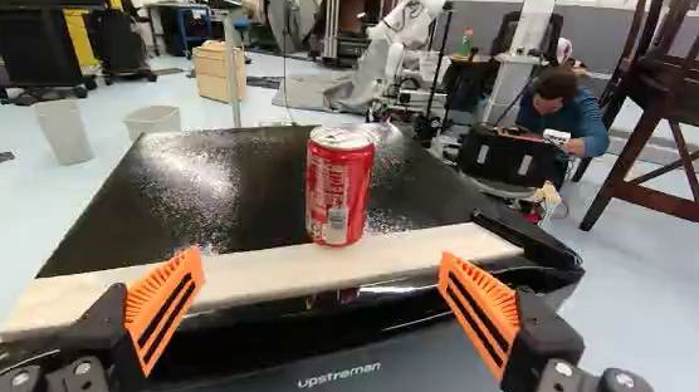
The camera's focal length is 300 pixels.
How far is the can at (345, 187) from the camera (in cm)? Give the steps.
Real size ≈ 5.5 cm
Opposite edges: (306, 183), (368, 190)
Size in the image = √((368 - 306)² + (190 - 183)²) = 62 px
Depth = focal length × real size / size in the image = 300 × 5.5 / 62 = 26.6 cm
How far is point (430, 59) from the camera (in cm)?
244.2
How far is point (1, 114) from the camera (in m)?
2.879
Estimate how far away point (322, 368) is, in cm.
23.7
